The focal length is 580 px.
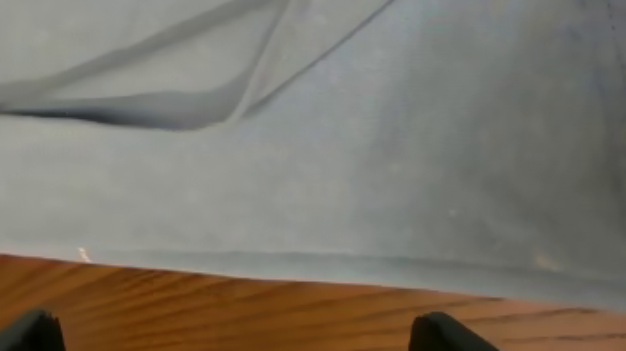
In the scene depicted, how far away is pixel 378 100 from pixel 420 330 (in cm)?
10.9

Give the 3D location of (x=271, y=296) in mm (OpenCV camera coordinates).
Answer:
(-19, 54, 264)

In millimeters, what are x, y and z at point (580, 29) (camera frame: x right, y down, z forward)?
(70, -39, 160)

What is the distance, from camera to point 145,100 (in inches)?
9.42

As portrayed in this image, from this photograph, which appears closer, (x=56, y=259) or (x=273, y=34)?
(x=273, y=34)

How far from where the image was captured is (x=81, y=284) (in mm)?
334

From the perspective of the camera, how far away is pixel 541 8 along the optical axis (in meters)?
0.161

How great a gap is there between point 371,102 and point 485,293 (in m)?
0.078

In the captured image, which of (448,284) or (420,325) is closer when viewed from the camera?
(420,325)

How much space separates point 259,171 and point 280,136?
0.81 inches

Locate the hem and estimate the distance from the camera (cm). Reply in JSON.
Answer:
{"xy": [382, 277], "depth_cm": 23.0}

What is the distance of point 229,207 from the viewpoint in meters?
0.248

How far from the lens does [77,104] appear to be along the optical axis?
0.259 m

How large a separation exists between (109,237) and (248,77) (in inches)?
5.47

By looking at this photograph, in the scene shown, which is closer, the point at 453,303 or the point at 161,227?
the point at 453,303

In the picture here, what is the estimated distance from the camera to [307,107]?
20.7 cm

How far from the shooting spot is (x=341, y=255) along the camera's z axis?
0.233 metres

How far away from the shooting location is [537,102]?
0.174 metres
